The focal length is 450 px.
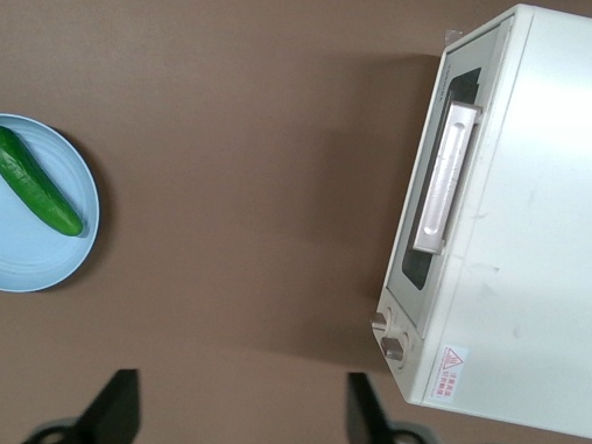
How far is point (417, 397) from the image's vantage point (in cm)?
41.8

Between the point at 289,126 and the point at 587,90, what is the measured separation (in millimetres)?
317

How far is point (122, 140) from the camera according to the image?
1.857ft

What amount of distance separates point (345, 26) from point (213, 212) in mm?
286

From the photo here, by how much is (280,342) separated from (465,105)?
1.279 ft

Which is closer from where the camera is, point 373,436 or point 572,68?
point 373,436

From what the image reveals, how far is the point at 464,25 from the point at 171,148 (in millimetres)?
395

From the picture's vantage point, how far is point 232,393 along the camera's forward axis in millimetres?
631

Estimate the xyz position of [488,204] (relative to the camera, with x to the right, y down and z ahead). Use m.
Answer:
(0.163, -0.015, 0.387)

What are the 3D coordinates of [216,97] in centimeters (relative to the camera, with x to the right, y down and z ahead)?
(-10.1, -15.7, 56.2)

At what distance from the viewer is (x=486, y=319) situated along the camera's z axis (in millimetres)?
404

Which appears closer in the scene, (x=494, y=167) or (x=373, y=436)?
(x=373, y=436)

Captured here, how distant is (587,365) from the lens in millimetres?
414

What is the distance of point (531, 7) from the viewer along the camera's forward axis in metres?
0.36

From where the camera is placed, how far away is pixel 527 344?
409 mm

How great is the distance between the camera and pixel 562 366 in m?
0.41

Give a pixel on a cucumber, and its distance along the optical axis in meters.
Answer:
(33, 180), 0.533 meters

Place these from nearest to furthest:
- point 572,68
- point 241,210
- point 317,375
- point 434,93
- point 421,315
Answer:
point 572,68
point 421,315
point 434,93
point 241,210
point 317,375
